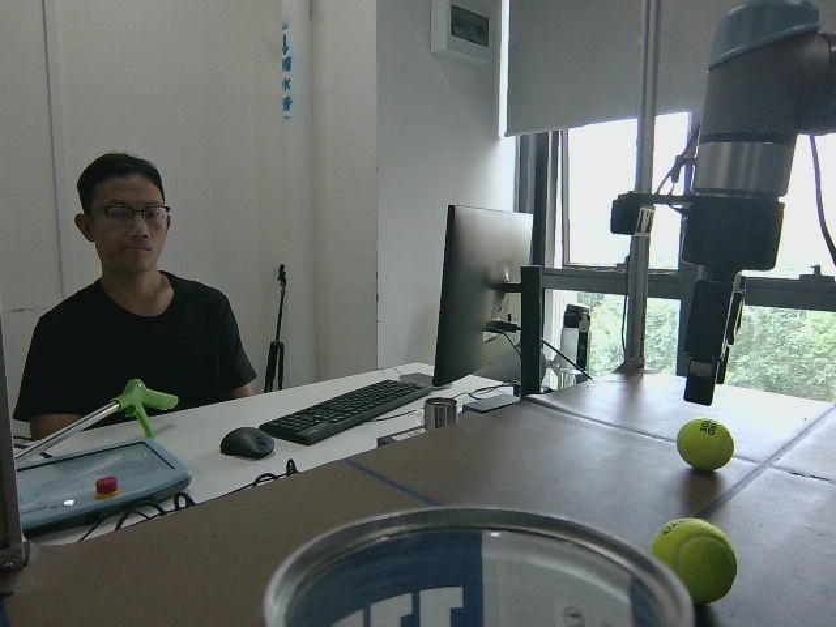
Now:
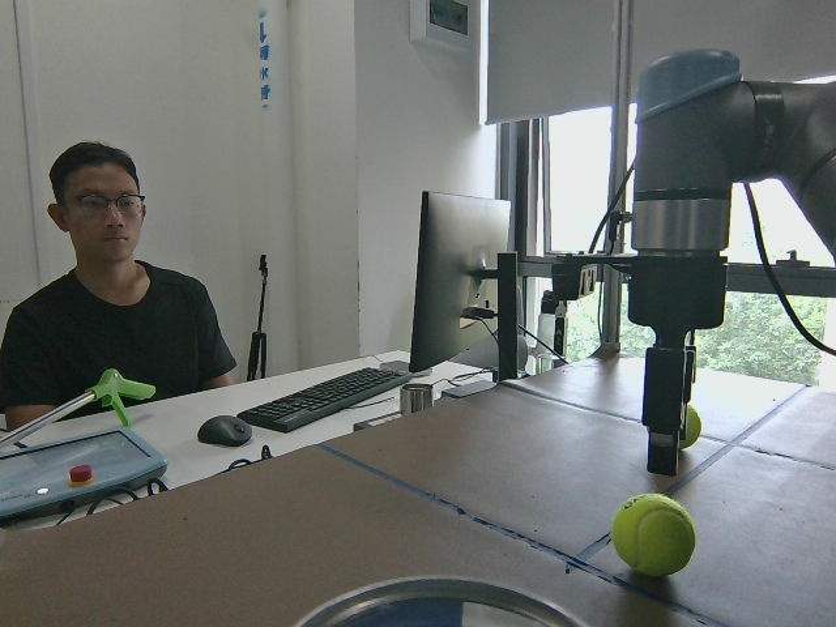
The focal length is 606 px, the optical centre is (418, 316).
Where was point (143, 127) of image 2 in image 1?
[166, 138]
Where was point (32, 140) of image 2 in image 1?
[58, 151]
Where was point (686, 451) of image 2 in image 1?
[718, 472]
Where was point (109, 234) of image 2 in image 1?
[133, 244]
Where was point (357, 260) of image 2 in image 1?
[376, 271]
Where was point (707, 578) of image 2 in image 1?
[748, 606]
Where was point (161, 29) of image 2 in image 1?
[185, 42]
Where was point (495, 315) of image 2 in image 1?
[518, 329]
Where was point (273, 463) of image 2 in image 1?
[299, 478]
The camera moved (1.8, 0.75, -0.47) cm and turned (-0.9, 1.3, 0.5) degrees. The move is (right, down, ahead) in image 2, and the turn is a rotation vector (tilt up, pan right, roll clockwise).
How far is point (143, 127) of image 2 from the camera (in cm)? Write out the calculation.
In image 1: (166, 138)
Lens distortion: small
Without the rotation = (166, 138) rotated by (0.9, -1.3, -0.5) degrees = (147, 128)
Parallax in x = 147 - 143 = 4 px, too small to triangulate
Depth: about 245.1 cm
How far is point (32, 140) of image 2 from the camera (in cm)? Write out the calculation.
In image 1: (58, 151)
Lens distortion: small
Without the rotation = (58, 151) rotated by (0.9, -1.3, -0.5) degrees = (36, 142)
Parallax in x = 36 - 32 = 4 px, too small to triangulate
Depth: about 218.4 cm
